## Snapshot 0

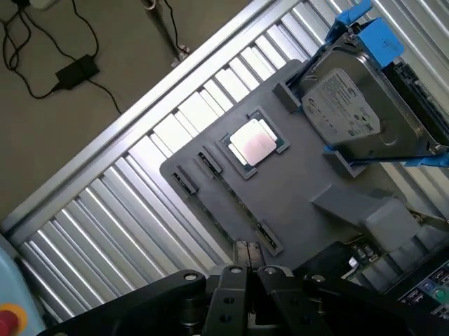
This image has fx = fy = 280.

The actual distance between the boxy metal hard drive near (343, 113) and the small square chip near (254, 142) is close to ten centimetres.
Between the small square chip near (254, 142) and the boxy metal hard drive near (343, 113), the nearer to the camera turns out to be the boxy metal hard drive.
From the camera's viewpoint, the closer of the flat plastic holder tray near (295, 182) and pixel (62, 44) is the flat plastic holder tray near (295, 182).
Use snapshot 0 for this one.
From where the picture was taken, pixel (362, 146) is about twenty-five centimetres away.
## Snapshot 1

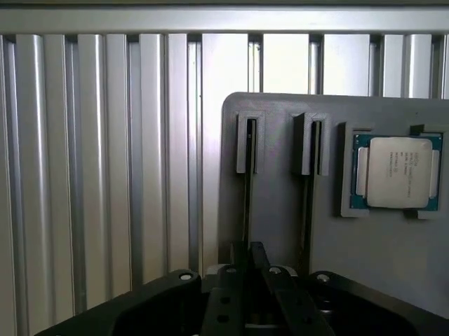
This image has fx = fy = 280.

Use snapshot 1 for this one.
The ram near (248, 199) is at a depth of seventeen centimetres.
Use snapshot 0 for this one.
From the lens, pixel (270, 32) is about thirty-two centimetres away.
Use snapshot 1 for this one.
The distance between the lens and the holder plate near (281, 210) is eighteen centimetres.
